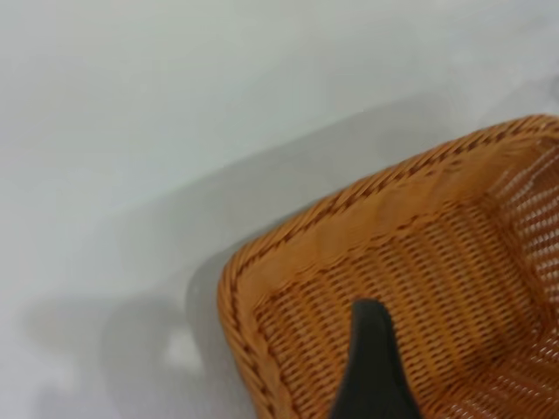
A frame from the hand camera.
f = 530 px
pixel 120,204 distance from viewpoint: 15.2 in.
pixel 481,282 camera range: 17.3 in.
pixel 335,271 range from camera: 16.2 in.
